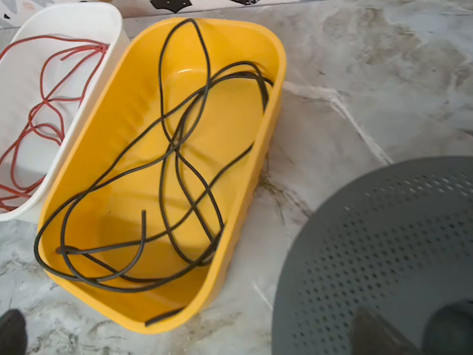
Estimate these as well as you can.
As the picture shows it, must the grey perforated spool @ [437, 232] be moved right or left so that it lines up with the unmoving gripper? Left
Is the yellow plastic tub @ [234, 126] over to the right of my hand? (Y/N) Y
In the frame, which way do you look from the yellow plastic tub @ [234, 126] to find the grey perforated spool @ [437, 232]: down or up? Down
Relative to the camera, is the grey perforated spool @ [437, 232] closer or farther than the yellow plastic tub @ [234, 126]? Closer
